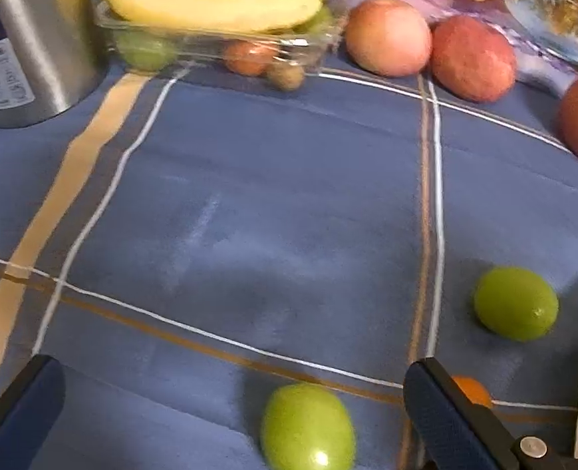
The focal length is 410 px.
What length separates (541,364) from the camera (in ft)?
0.645

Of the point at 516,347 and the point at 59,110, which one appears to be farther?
the point at 59,110

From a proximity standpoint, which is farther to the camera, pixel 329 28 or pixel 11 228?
pixel 329 28

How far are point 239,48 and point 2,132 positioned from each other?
19.3 centimetres

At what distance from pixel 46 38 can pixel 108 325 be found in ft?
0.651

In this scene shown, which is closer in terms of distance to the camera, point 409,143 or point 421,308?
point 421,308

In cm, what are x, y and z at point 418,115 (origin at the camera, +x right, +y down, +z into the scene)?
(9.9, -8.9, 28.8)

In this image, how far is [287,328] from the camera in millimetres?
197

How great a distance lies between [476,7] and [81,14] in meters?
0.336

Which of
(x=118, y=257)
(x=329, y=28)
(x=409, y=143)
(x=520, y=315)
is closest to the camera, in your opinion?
(x=520, y=315)

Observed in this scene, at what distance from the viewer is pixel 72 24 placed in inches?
9.14

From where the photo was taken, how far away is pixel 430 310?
209 millimetres

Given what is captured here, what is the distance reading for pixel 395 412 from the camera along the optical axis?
180 mm

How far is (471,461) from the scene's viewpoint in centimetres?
7.2

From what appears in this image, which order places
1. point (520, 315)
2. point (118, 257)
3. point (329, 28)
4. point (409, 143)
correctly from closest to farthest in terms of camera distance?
point (520, 315) → point (118, 257) → point (329, 28) → point (409, 143)

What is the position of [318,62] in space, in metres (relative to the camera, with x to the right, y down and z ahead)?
(0.027, -0.139, 0.310)

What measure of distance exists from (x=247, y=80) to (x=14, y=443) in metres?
0.281

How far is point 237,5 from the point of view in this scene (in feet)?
0.794

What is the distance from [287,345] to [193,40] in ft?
0.710

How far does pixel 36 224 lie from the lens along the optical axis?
21.1 cm

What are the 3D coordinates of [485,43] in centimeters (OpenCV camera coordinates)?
(16.1, -14.9, 27.2)

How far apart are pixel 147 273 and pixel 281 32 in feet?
0.599

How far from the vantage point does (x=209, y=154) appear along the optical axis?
0.249 m
